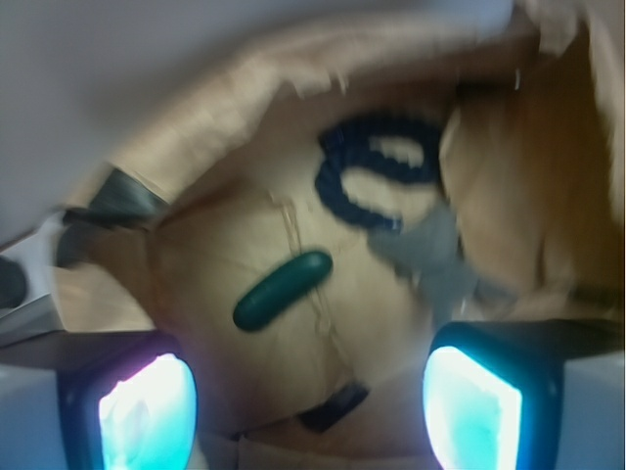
How far does pixel (x=363, y=278) lie from the point of view of this shot?
Roughly 21.8 cm from the viewpoint.
the plastic pickle seen at (x=282, y=289) further than 40 cm from cam
no
Not the pixel distance, the real one: how far is pixel (x=297, y=64) from pixel (x=302, y=370)?
Estimated: 17.9 cm.
